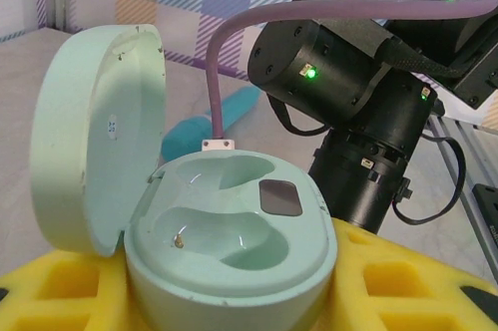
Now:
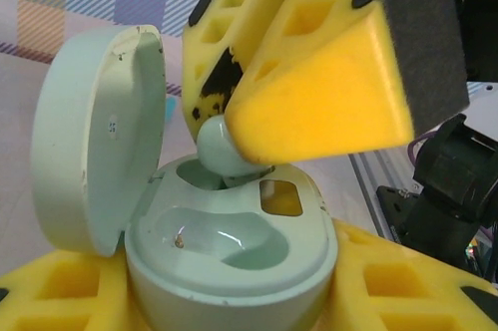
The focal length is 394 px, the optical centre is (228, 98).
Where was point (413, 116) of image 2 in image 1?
moved
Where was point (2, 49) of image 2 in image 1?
hidden
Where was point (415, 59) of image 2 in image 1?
moved
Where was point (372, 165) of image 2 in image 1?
[468, 162]
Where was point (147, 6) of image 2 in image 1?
out of view
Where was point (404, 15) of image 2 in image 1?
moved
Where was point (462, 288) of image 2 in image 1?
on the gripper
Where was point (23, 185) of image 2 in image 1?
hidden
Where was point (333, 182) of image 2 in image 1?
[423, 177]
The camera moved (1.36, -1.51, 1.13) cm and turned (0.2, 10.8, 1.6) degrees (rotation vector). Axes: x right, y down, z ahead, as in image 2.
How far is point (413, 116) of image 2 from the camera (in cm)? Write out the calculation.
Match in image 1: it moved, so can't triangulate
Depth by eye: about 8.2 cm
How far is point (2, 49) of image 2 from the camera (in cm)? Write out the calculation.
Match in image 1: hidden, so can't triangulate
Depth by eye: about 73.6 cm
